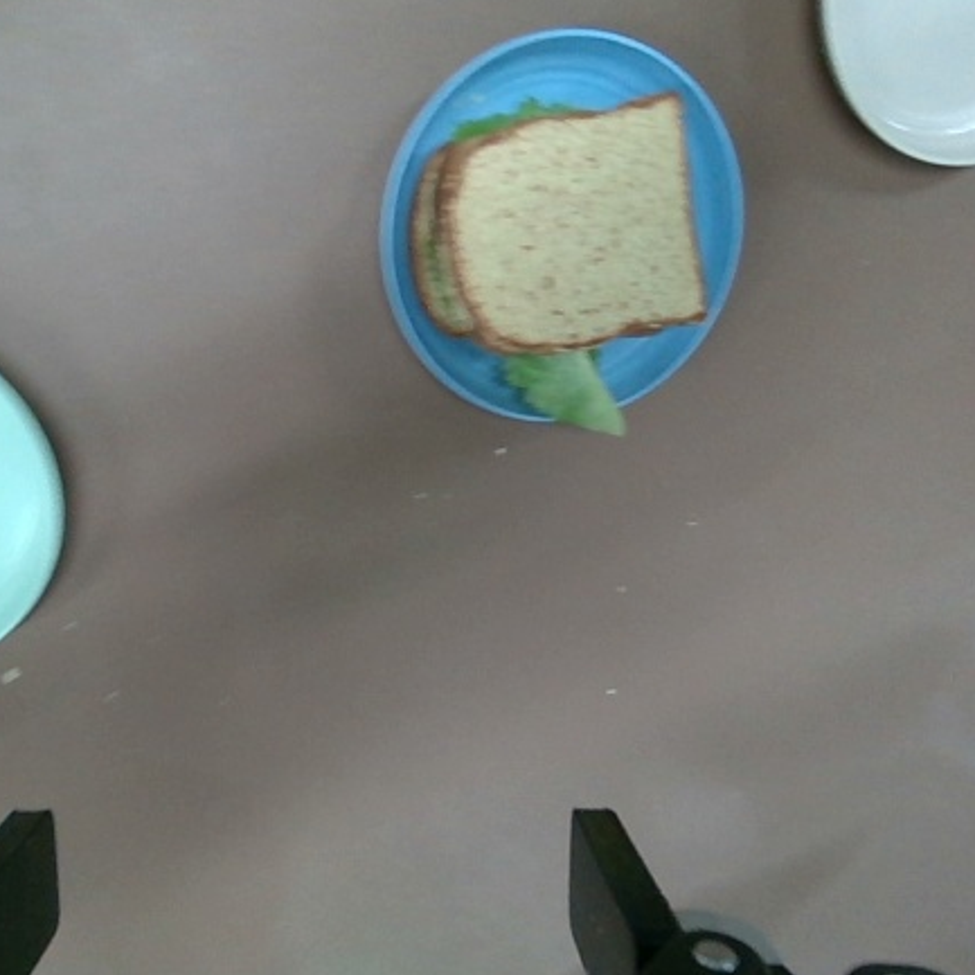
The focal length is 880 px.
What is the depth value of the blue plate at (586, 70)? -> ~45.7 cm
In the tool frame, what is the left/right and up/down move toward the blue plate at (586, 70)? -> right 12.3 cm, up 26.1 cm
